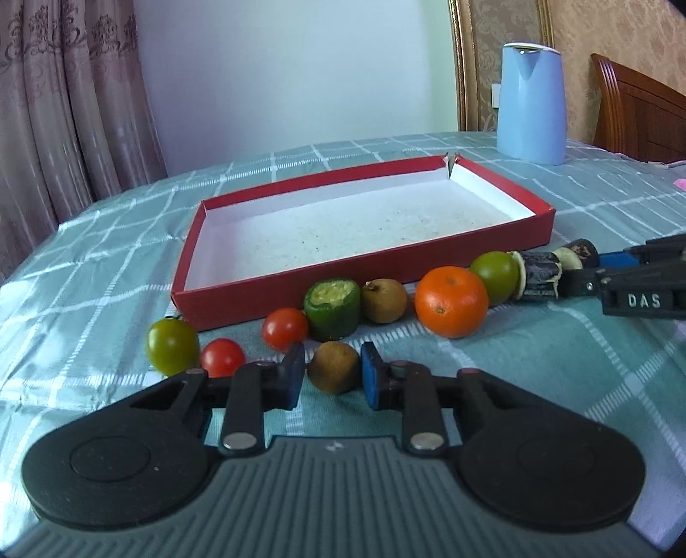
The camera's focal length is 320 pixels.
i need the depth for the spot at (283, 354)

18.2cm

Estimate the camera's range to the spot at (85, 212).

54.4cm

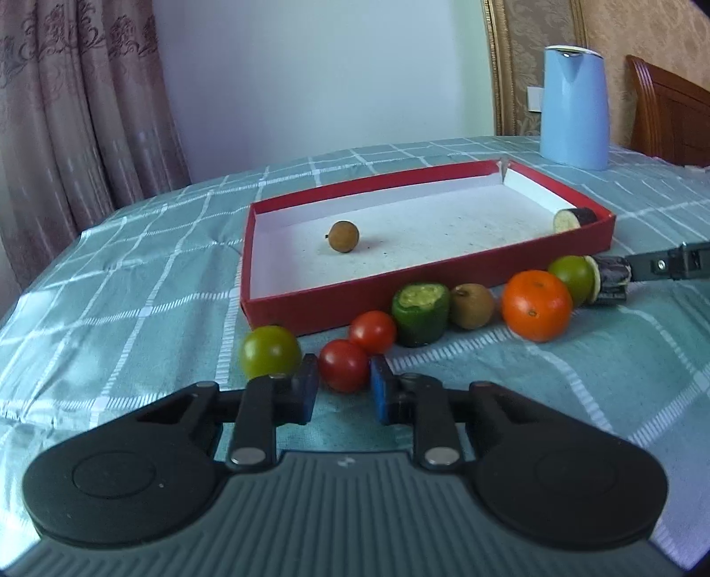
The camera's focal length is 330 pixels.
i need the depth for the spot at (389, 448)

12.7cm

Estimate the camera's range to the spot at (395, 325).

17.8cm

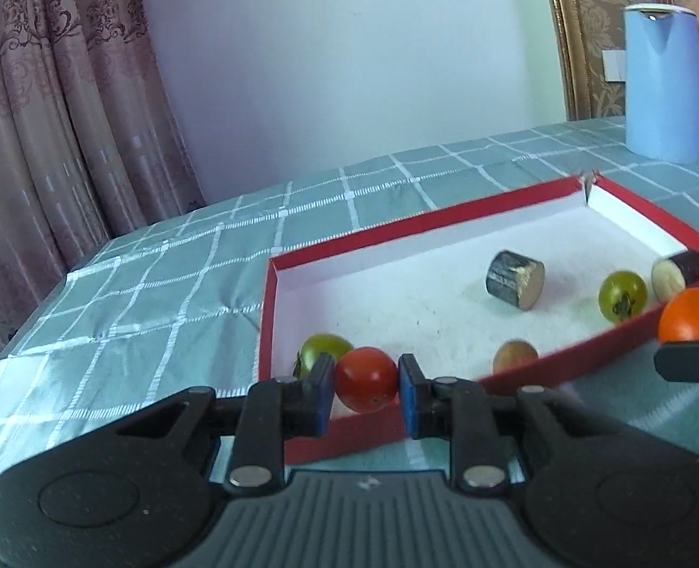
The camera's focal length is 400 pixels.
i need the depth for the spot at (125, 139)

104.4cm

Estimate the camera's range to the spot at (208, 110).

117.4cm

